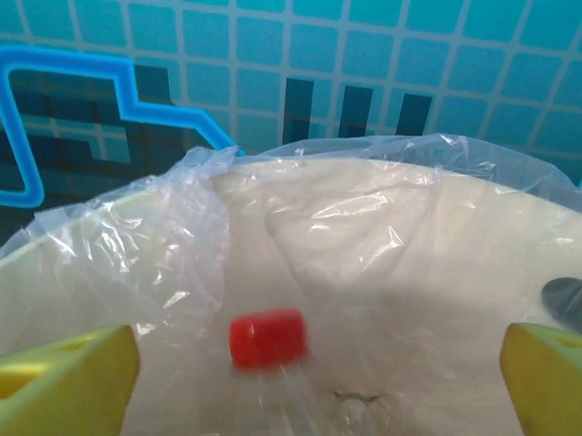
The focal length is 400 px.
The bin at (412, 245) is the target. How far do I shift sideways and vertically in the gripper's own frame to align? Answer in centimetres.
right: 4.8 cm, down: 3.5 cm
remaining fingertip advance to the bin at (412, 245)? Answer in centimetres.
9.7 cm
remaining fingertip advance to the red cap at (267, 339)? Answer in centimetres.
8.4 cm
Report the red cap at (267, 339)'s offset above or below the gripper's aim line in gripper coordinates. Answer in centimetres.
down: 8.4 cm
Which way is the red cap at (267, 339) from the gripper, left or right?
left
